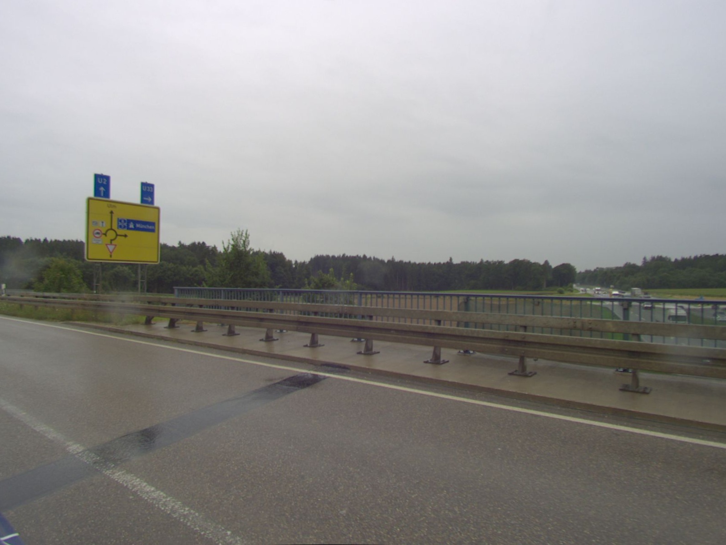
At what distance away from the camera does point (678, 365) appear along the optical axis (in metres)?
5.20

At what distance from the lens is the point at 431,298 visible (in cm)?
838

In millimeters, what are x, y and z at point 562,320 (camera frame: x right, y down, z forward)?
(2613, 618, 6158)

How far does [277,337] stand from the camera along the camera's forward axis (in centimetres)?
1004

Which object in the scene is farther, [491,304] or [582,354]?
[491,304]

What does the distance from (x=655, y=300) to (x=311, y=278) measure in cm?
1278

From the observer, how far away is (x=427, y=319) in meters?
7.34

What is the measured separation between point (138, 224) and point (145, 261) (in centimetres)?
153

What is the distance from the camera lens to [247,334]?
418 inches

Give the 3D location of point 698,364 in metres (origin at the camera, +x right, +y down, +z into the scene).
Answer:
(3.58, 0.96, 5.12)

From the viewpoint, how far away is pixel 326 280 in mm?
17972

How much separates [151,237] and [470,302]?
1548 centimetres

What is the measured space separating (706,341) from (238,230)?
70.1 ft

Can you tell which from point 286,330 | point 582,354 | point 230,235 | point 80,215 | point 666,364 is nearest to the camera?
point 666,364

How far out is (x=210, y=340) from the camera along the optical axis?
990 cm

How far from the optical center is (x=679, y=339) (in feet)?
20.4

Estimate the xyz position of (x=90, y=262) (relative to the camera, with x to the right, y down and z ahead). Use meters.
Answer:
(-10.50, -0.37, 16.70)

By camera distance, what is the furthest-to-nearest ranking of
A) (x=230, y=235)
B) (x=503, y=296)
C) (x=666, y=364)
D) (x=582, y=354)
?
(x=230, y=235) → (x=503, y=296) → (x=582, y=354) → (x=666, y=364)

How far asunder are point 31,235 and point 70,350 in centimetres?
954

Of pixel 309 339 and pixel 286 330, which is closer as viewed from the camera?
pixel 286 330

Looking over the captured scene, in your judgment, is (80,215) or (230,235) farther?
(230,235)

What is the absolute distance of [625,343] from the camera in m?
5.51

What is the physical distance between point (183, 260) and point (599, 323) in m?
16.8
